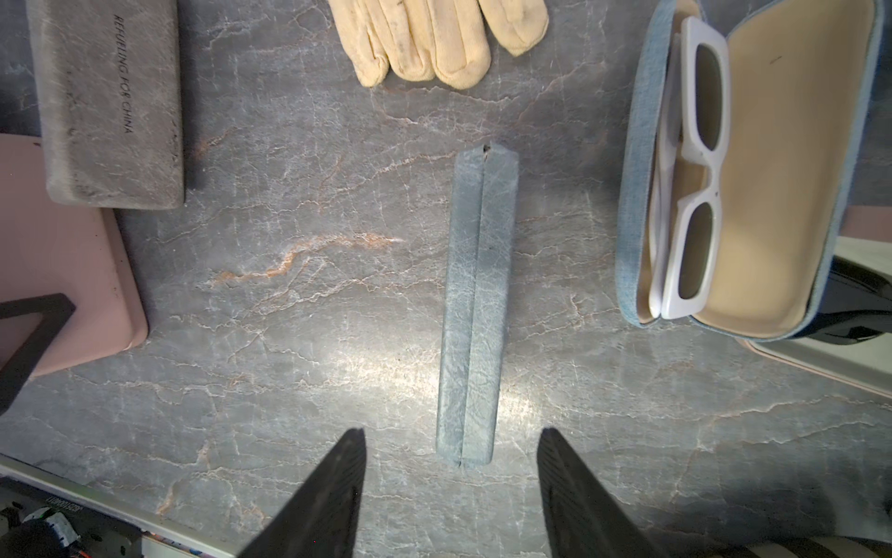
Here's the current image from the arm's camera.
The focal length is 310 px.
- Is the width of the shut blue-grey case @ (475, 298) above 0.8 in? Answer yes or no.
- Yes
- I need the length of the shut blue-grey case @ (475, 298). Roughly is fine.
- 6 in
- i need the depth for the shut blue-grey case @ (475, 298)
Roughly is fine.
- 6 in
